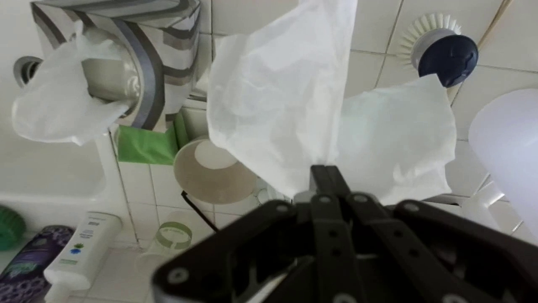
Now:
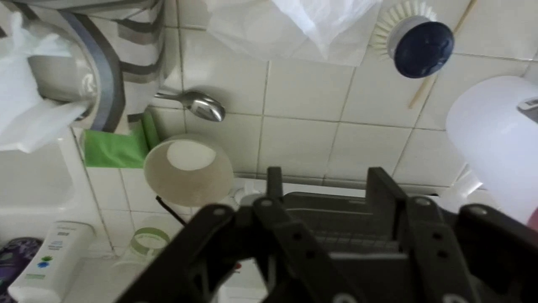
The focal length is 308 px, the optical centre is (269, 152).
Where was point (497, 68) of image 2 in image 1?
[522, 80]
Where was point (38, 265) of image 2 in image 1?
[71, 251]
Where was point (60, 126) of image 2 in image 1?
[107, 122]
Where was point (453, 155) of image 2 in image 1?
[474, 166]
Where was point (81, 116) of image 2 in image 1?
[124, 114]
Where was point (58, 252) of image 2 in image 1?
[89, 240]
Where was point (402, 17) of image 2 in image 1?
[427, 29]
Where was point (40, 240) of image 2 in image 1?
[72, 229]
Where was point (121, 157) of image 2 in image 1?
[151, 154]
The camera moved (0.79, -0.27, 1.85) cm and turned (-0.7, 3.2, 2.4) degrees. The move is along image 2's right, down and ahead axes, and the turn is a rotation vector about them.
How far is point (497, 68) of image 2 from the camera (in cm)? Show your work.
In image 1: (522, 80)
Lens distortion: small
Corrected for the turn = (522, 80) rotated by (0.7, -3.2, -2.4) degrees = (492, 69)
Disparity in x = 492 - 497 = -5 px, too small to triangulate
Depth ~ 39.3 cm
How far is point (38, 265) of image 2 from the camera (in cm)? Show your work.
In image 1: (71, 251)
Lens distortion: small
Corrected for the turn = (71, 251) rotated by (0.7, -3.2, -2.4) degrees = (51, 259)
Disparity in x = 51 - 38 = 13 px
Pixels from centre = 51 - 269 = -218 px
Depth = (focal length * move right - pixels from centre * move ahead) / disparity = (308 * 0.79 - (-218) * 1.85) / 13 = (243.32 - (-403.3)) / 13 = 646.62 / 13 = 49.7 cm
